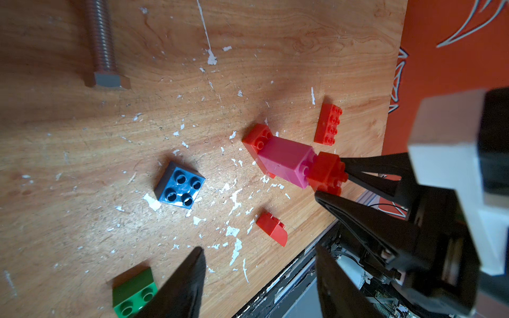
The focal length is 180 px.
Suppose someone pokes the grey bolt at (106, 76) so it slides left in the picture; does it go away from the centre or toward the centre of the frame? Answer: Away from the centre.
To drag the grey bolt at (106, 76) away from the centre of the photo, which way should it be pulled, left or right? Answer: Left.
